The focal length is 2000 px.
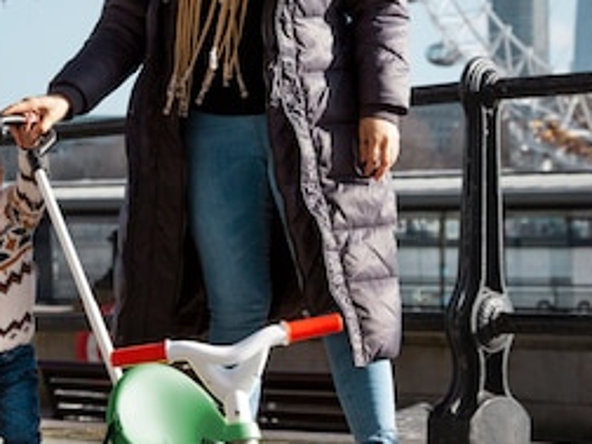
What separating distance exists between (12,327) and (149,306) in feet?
1.56

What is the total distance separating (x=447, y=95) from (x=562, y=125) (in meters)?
63.5

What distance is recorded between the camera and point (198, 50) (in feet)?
11.4

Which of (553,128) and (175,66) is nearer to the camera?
(175,66)

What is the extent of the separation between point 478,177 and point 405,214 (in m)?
16.6

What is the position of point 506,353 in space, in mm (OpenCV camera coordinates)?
(537, 337, 5168)

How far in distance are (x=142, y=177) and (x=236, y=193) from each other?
0.55 ft

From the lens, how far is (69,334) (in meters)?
7.60

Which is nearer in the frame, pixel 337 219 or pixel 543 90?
pixel 337 219

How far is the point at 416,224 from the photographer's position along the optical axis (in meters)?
21.5

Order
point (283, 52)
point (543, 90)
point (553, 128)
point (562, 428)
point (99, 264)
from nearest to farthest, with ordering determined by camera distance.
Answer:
point (283, 52), point (543, 90), point (562, 428), point (99, 264), point (553, 128)

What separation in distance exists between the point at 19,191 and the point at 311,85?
662 millimetres

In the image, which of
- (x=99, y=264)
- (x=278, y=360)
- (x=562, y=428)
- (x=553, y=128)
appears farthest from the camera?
(x=553, y=128)

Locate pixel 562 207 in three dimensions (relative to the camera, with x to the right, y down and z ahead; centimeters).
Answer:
(281, -15, 2134)

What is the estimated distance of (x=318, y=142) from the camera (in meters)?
3.39

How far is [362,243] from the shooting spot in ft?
11.2

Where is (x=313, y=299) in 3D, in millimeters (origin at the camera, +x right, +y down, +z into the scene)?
(29, 130, 3362)

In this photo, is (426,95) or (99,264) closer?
(426,95)

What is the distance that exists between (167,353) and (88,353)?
2.63 meters

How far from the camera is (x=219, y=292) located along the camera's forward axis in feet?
11.4

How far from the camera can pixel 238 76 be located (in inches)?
136

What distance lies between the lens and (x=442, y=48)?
182 ft

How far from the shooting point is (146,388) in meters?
3.08
